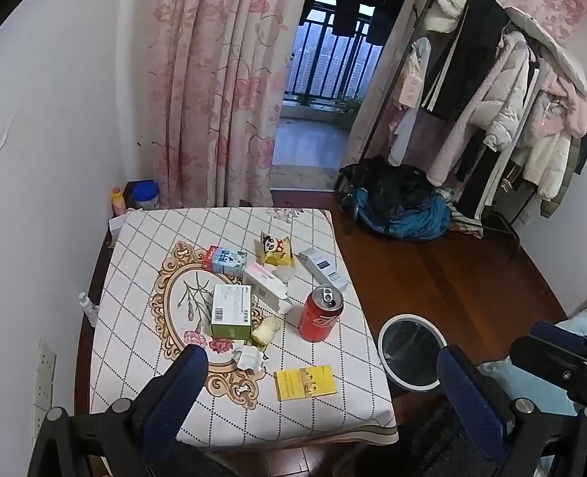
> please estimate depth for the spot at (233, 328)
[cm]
around 45.3 centimetres
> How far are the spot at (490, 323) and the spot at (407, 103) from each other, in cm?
around 118.0 centimetres
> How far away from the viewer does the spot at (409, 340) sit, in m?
around 0.825 metres
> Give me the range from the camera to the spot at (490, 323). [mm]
around 1146 millimetres
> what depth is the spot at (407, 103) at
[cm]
around 106.7 centimetres
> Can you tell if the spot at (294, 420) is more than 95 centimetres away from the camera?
no
